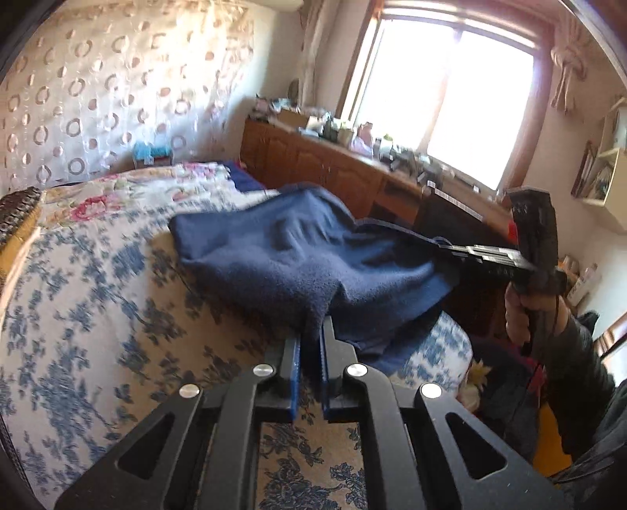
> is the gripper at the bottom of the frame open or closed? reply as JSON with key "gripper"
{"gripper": "closed"}
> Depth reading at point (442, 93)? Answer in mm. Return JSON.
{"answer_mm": 1216}
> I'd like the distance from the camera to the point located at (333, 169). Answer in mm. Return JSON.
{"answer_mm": 1445}
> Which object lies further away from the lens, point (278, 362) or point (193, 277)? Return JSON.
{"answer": "point (193, 277)"}
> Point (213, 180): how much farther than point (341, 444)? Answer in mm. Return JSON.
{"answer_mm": 997}
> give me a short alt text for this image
Wrist-camera view of a bedroom where two grippers hold up a dark blue cloth over a floral-patterned bed.
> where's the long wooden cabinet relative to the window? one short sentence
The wooden cabinet is under the window.
